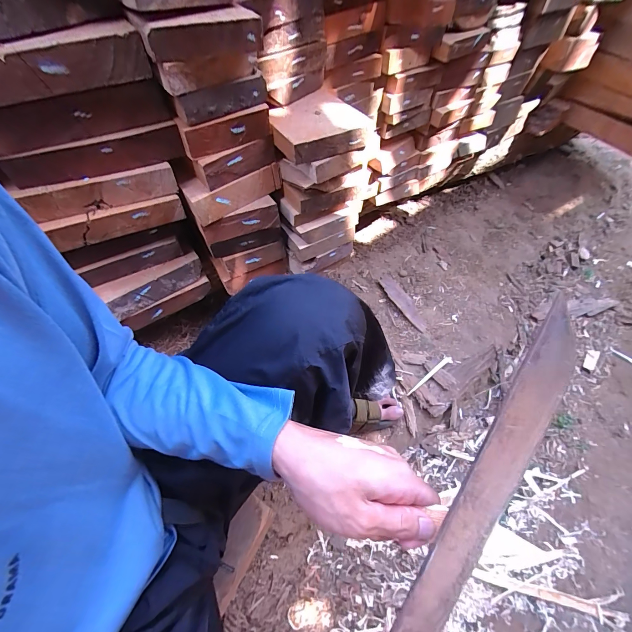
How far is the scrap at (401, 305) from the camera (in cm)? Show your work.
Edges: (381, 276), (426, 330)
Actual size ≈ 19.7 cm
Size in pixels = √((426 − 381)² + (330 − 276)²) = 70 px
Focal length ≈ 320 px
Depth = focal length × actual size ÷ size in pixels = 320 × 19.7 ÷ 70 = 90.1 cm
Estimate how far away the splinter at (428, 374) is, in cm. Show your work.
Edges: (406, 393), (451, 357)
Actual size ≈ 13.7 cm
Size in pixels = √((451 − 406)² + (393 − 357)²) = 58 px
Depth = focal length × actual size ÷ size in pixels = 320 × 13.7 ÷ 58 = 75.6 cm
